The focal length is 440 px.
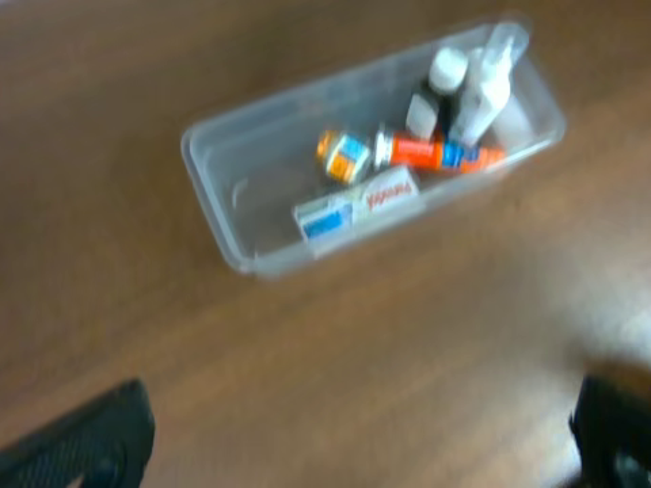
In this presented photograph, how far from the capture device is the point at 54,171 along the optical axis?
46.9 centimetres

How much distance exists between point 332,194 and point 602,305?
12.01 inches

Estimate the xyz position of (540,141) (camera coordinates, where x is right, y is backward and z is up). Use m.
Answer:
(0.199, -0.389, 0.095)

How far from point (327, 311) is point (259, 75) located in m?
0.27

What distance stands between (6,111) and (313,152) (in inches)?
12.65

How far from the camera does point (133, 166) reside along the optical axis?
18.62 inches

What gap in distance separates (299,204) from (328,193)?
0.107 feet

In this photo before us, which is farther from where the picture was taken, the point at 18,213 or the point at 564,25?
the point at 564,25

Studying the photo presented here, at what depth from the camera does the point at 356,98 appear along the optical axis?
0.41m

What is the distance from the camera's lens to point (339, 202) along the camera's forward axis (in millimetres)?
424

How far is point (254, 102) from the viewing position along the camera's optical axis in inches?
19.39

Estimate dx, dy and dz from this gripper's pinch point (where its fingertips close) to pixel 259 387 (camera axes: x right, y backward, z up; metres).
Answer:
(-0.067, -0.317, -0.098)

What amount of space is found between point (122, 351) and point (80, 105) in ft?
0.88

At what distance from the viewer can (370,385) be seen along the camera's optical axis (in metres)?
0.41

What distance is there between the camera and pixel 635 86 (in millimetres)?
503

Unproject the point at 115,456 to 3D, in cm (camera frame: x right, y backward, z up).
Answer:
(-3.9, -8.6, -4.0)

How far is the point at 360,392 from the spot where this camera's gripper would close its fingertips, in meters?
0.33

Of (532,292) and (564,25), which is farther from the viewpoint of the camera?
(564,25)

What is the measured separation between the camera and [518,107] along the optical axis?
16.79 inches

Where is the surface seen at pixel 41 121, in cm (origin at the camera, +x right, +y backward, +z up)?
(-29.3, -48.4, 12.8)

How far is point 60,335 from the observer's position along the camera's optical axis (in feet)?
1.39

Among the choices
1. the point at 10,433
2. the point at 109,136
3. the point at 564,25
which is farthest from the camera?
the point at 564,25

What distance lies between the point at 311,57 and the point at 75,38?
10.27 inches

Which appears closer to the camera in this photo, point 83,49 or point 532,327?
point 532,327

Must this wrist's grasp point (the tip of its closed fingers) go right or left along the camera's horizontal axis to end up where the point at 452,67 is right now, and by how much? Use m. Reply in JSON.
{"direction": "right", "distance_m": 0.102}

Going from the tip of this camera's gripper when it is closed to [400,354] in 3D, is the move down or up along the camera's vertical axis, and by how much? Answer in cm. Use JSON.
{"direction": "down", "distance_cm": 7.3}

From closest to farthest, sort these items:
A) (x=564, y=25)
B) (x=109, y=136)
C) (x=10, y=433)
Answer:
(x=10, y=433) → (x=109, y=136) → (x=564, y=25)
